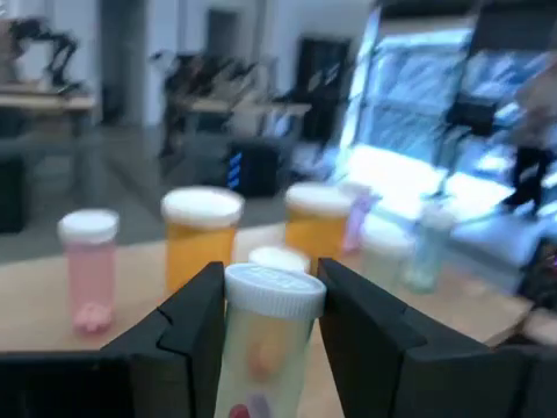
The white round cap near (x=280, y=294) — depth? Around 0.089 m
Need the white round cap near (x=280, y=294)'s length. Around 0.025 m
